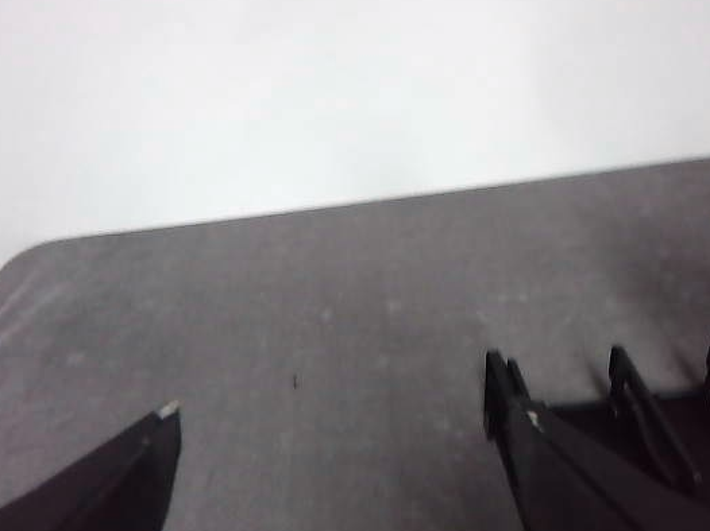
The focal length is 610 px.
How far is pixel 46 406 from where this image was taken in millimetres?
526

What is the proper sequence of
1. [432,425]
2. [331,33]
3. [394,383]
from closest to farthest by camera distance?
1. [432,425]
2. [394,383]
3. [331,33]

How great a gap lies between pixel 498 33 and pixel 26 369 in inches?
22.80

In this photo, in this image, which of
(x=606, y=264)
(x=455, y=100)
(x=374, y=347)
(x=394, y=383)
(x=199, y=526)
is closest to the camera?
(x=199, y=526)

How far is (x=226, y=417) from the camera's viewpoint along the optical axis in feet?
1.63

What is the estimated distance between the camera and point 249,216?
75.4 centimetres

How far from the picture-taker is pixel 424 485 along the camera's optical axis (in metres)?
0.43

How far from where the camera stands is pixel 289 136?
0.71 metres

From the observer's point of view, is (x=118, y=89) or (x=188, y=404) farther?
(x=118, y=89)

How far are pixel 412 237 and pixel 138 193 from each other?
333 millimetres

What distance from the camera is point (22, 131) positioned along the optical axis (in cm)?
68.4

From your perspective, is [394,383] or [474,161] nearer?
[394,383]

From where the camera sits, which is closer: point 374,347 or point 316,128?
point 374,347

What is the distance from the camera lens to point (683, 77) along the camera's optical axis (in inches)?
27.40

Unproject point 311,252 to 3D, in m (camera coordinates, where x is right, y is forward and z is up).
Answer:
(-0.049, 0.676, 0.014)

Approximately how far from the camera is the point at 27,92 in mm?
661

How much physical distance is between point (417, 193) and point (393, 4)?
0.22 m

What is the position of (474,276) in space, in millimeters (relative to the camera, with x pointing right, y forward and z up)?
(119, 610, -11)

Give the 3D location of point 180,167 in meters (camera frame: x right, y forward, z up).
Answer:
(-0.205, 0.719, 0.115)

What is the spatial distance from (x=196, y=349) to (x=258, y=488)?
0.17 metres

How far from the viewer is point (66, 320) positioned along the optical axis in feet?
2.04

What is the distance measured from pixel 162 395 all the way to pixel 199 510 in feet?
0.41

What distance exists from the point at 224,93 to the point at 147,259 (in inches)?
8.12
